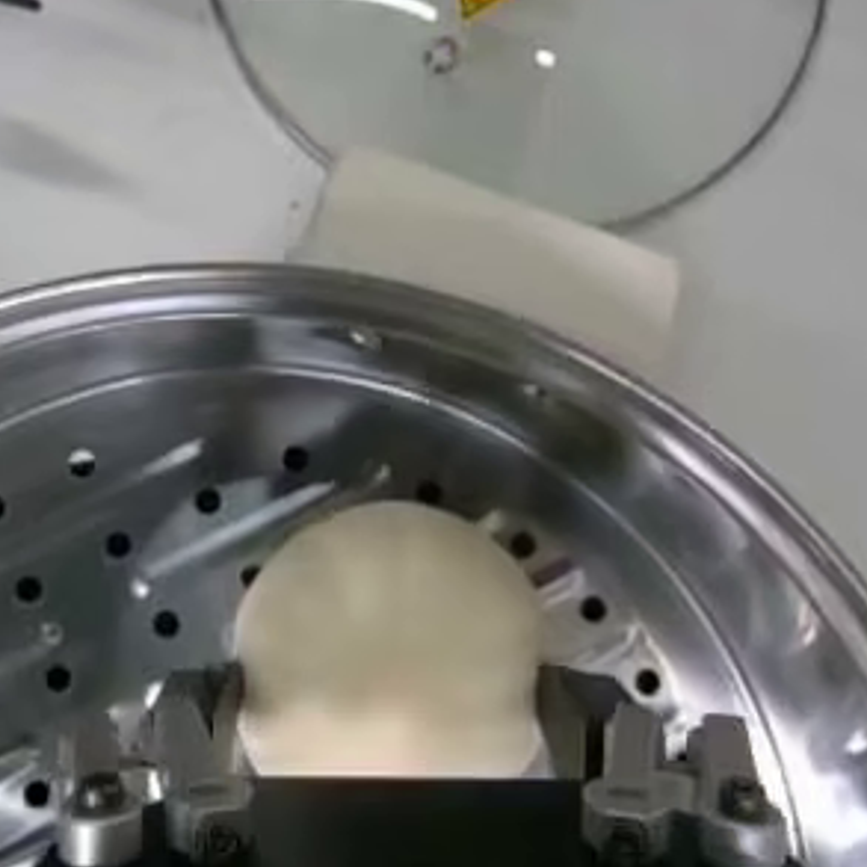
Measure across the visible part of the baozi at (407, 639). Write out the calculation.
Physical span ≈ 7.3 cm
Endpoints: (235, 639), (542, 639)
Apparent span = 542 − 235 = 307 px
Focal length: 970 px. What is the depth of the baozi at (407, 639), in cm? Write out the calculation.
Depth = focal length × physical span / apparent span = 970 × 7.3 / 307 = 23.1 cm
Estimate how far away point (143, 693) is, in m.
0.237
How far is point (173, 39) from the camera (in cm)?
42.1
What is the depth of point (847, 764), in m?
0.206
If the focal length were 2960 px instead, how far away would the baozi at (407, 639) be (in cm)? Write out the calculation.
Depth = focal length × physical span / apparent span = 2960 × 7.3 / 307 = 70.4 cm
